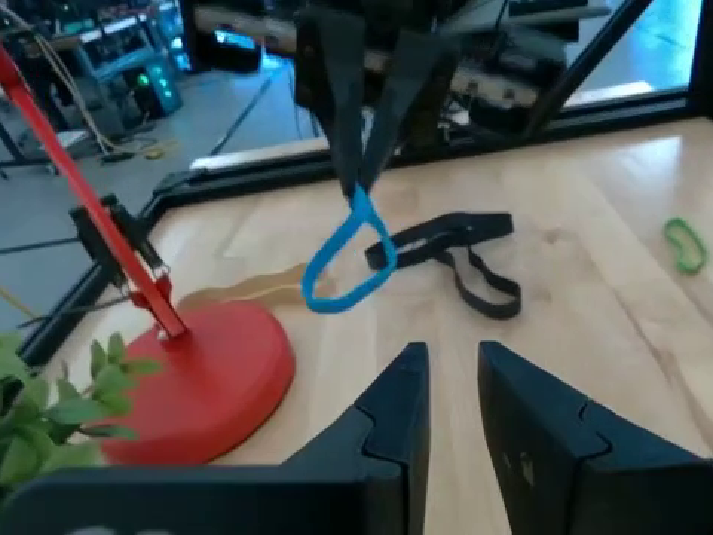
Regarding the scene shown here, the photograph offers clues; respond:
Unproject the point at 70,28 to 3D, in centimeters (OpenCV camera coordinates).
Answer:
(-248.5, -208.9, 447.2)

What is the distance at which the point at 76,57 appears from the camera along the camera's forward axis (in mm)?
4330

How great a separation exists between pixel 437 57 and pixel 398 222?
0.306 meters

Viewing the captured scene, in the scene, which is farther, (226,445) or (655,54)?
(655,54)

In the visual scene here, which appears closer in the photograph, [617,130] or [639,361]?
[639,361]

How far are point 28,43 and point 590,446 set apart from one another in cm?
508.9

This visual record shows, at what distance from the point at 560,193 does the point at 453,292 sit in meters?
0.188

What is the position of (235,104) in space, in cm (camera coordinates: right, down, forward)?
(-110.2, -150.4, 458.5)

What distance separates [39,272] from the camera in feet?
8.624

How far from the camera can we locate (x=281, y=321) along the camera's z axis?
0.423 m

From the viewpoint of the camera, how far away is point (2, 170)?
4.408m

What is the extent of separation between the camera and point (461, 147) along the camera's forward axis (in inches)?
24.09

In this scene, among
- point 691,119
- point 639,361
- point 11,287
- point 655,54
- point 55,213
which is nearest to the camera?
point 639,361

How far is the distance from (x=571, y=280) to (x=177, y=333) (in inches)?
11.80

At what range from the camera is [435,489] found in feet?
0.866

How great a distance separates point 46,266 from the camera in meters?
2.679

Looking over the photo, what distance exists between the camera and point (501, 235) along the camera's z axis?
0.435 meters

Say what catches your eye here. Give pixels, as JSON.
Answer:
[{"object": "blue rubber band", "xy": [345, 278]}]
